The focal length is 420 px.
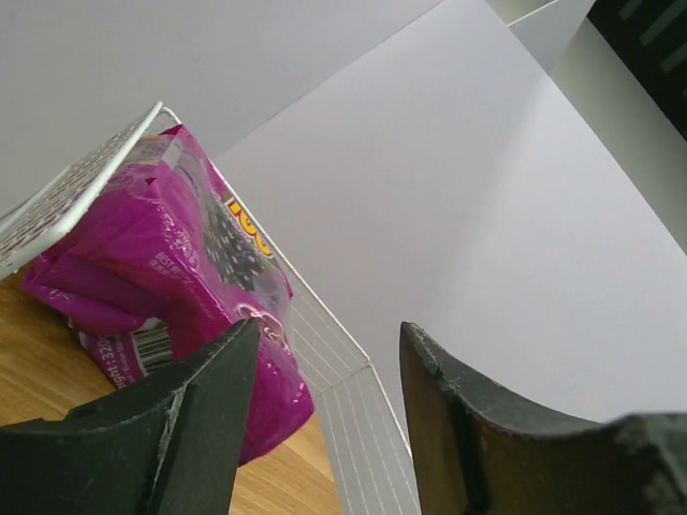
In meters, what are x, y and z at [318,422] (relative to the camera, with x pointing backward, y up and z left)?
(-0.385, -0.149, 0.030)

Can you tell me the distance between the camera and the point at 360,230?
2.165 feet

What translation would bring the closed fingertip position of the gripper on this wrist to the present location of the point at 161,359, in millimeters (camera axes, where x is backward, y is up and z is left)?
(-29, -18, 72)

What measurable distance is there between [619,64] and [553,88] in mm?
1722

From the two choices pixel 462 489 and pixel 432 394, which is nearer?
pixel 462 489

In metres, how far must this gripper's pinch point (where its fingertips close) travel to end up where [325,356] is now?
0.264

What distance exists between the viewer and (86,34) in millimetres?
407

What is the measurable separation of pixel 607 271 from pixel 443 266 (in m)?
0.240

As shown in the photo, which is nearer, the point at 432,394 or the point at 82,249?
the point at 432,394

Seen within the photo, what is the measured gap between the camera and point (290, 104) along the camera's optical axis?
27.01 inches

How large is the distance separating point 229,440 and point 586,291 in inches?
25.08

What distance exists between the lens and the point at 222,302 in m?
0.174

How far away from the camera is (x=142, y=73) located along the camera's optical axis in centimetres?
48.3

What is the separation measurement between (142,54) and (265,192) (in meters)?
0.267

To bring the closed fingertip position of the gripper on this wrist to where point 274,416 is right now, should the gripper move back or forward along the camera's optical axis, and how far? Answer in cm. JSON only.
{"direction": "forward", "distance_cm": 3.9}

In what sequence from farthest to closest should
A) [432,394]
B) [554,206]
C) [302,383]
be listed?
[554,206]
[302,383]
[432,394]

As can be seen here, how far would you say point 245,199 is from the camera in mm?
686

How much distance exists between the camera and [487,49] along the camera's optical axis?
650 millimetres

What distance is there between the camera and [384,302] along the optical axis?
652mm

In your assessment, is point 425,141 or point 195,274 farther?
point 425,141

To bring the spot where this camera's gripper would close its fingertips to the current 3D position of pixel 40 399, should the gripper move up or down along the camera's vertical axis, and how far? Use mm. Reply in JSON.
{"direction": "down", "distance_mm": 25}

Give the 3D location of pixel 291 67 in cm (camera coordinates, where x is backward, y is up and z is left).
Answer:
(-61.1, 28.5, 8.7)

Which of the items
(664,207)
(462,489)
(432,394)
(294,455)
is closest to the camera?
(462,489)

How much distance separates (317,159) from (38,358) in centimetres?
55.9

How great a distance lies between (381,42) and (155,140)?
57.3cm

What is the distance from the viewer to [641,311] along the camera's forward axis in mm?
608

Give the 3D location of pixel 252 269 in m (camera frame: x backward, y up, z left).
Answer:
(-0.235, -0.005, 0.055)
